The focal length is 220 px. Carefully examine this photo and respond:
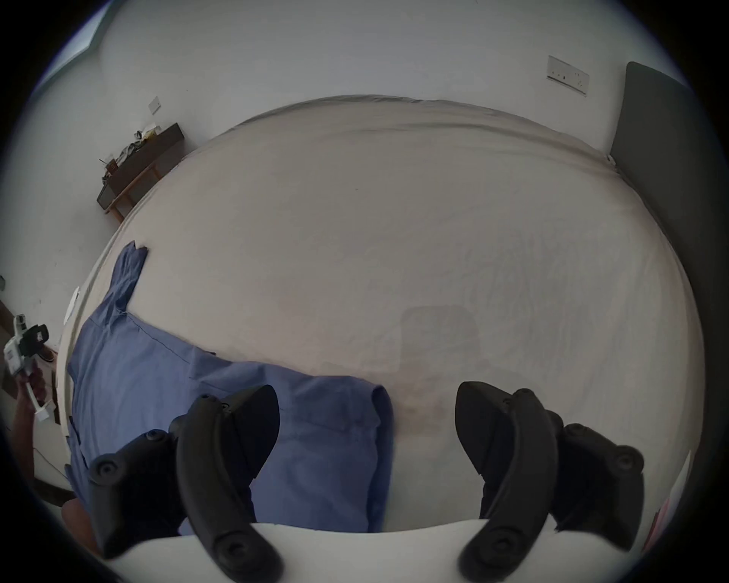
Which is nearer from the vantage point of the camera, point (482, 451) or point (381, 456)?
point (482, 451)

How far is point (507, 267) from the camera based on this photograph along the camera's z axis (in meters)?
0.154

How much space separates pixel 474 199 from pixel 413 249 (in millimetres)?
106

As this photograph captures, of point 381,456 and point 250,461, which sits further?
point 381,456

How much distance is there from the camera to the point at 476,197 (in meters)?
0.205

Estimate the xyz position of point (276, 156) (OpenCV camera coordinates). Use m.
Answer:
(-0.174, -0.270, 0.353)

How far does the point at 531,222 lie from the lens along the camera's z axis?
17.8 centimetres

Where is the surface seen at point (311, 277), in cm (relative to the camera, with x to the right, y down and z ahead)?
(-4.3, -1.2, 17.5)

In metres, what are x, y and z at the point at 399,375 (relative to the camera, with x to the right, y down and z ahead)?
(0.022, 0.052, 0.125)

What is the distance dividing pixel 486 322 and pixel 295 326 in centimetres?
13.6

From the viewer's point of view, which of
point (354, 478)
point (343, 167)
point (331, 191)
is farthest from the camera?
point (343, 167)

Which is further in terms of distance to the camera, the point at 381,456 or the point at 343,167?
the point at 343,167

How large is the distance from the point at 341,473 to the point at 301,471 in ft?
0.078

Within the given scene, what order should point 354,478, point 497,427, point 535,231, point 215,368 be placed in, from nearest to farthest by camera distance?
point 497,427 < point 354,478 < point 215,368 < point 535,231

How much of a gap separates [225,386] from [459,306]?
0.604 ft

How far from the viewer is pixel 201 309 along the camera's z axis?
176mm

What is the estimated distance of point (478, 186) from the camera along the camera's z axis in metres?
0.216

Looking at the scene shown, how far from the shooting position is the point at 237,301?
0.173 meters

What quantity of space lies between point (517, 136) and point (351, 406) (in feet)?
1.926

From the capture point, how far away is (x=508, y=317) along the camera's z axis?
133mm

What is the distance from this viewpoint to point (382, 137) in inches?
12.78

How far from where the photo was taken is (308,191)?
0.819ft
